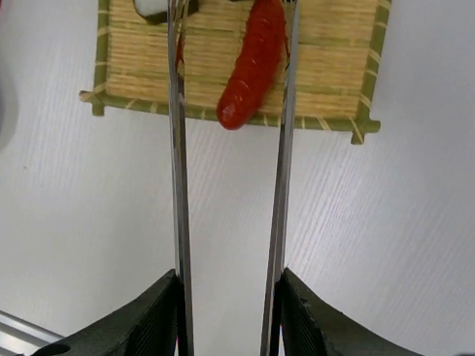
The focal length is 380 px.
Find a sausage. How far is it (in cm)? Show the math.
Position in the image: (250, 82)
Opposite edges: (238, 58), (274, 71)
Size in the image = sqrt((274 - 238)**2 + (71 - 58)**2) = 38 px
Actual size ~ 2.7 cm
Distance from the camera = focal length * actual size / size in the image = 380 * 2.7 / 38 = 27.0 cm
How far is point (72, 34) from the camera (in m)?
0.302
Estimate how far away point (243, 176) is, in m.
0.315
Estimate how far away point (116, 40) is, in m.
0.288
